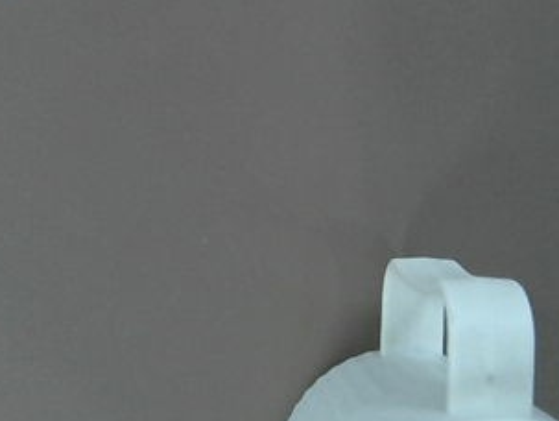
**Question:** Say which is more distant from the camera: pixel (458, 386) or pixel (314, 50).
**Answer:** Pixel (314, 50).

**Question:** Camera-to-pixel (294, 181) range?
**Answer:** 10.5 inches.

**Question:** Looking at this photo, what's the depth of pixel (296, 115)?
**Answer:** 10.5 inches.

